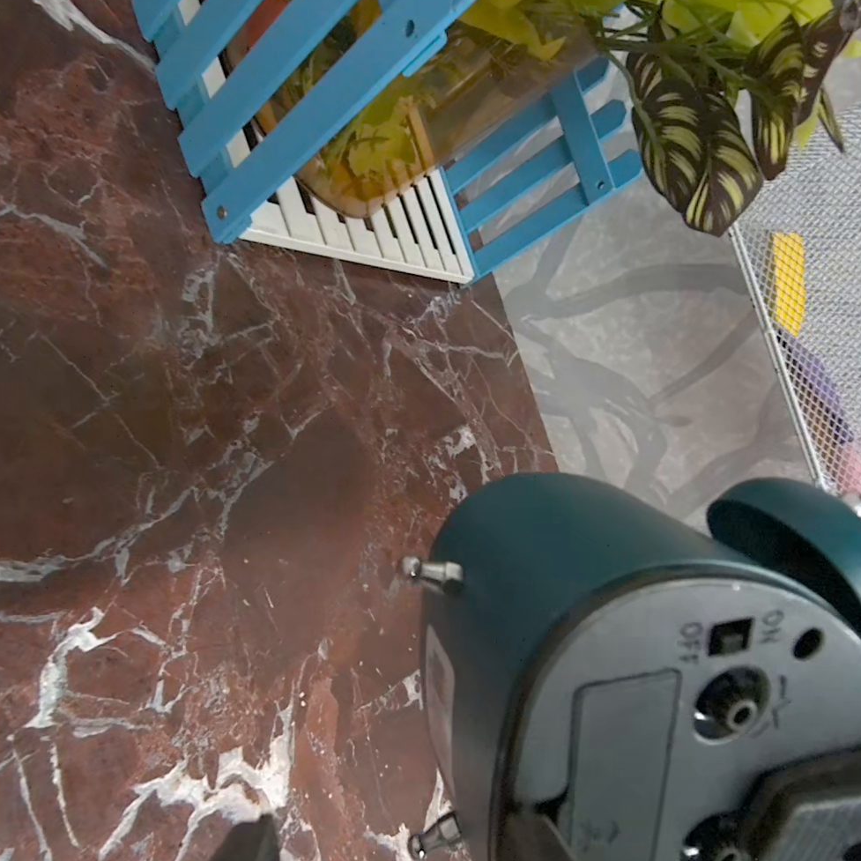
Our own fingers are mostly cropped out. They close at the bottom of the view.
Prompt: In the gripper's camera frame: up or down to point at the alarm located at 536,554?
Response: up

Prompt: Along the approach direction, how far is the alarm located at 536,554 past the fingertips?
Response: 2.8 centimeters

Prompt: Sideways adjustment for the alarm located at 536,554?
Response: right: 2.6 centimeters

